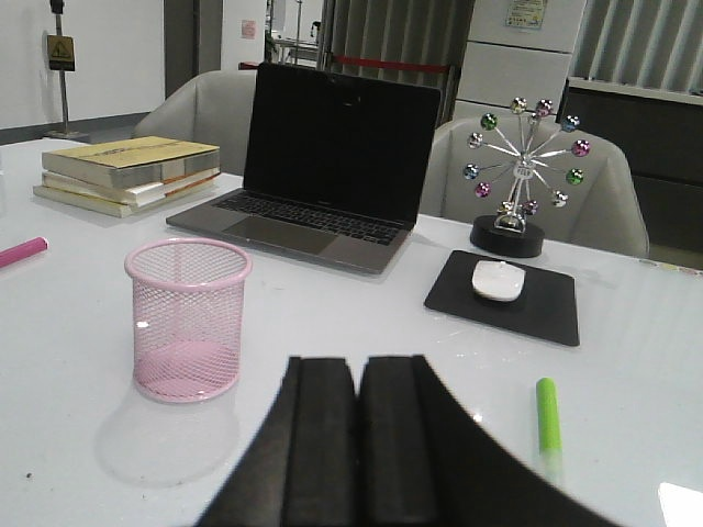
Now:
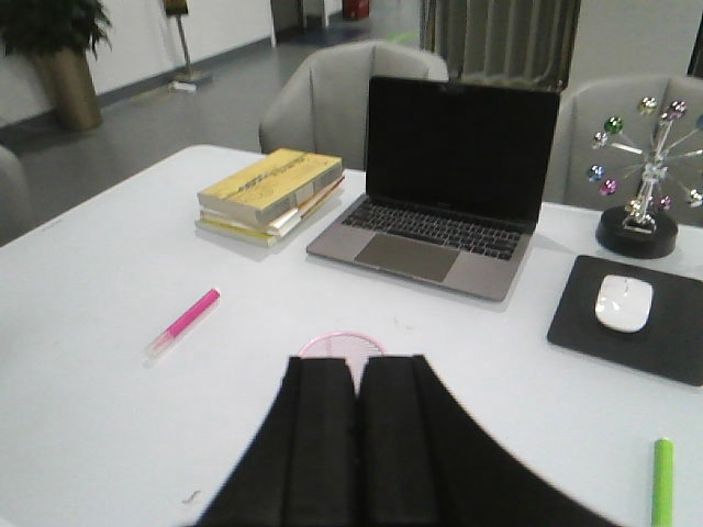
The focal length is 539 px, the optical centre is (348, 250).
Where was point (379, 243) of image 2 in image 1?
[252, 222]
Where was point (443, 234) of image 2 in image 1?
[321, 222]
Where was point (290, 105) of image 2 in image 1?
[170, 118]
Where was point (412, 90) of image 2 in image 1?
[299, 79]
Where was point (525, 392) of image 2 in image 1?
[402, 345]
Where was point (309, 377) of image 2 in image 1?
on the gripper
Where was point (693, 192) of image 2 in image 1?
[558, 193]
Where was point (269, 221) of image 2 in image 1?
[126, 186]
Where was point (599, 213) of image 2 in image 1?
[472, 225]
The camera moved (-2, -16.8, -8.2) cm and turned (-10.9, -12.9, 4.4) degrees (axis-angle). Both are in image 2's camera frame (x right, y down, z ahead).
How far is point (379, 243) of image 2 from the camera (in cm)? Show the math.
Match in image 1: (252, 222)
Lens distortion: small
With the camera's turn undone = (252, 222) rotated by (10.9, 12.9, -4.4) degrees = (368, 121)
Parallax in y = 121 − 243 = -122 px
Pixels from centre = 121 − 250 = -129 px
Depth = (focal length × move down − pixels from centre × move ahead) ÷ parallax = (539 × (-16.8) − (-129) × (-8.2)) ÷ (-122) = (-9055.2 − 1057.8) ÷ (-122) = -10113 ÷ (-122) = 82.9 cm
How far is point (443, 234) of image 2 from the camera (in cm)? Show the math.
Match in image 1: (321, 222)
Lens distortion: small
With the camera's turn undone = (321, 222) rotated by (10.9, 12.9, -4.4) degrees = (438, 113)
Parallax in y = 113 − 234 = -121 px
Pixels from centre = 113 − 250 = -137 px
Depth = (focal length × move down − pixels from centre × move ahead) ÷ parallax = (539 × (-16.8) − (-137) × (-8.2)) ÷ (-121) = (-9055.2 − 1123.4) ÷ (-121) = -10178.6 ÷ (-121) = 84.1 cm
